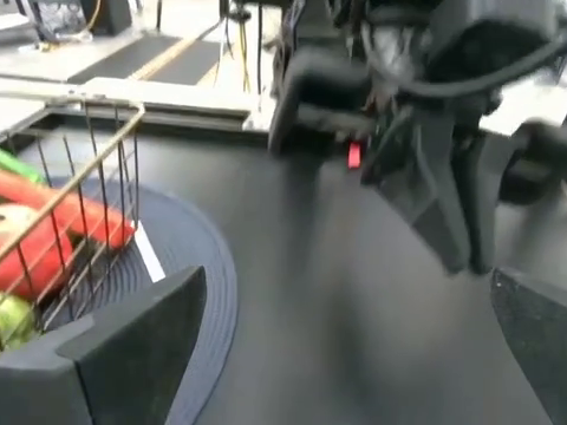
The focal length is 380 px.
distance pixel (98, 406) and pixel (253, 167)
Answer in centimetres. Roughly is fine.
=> 44 centimetres
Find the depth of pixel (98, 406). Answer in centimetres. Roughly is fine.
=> 6 centimetres
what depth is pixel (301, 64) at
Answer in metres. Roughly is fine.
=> 0.18 metres
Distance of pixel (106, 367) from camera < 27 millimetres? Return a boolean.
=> False
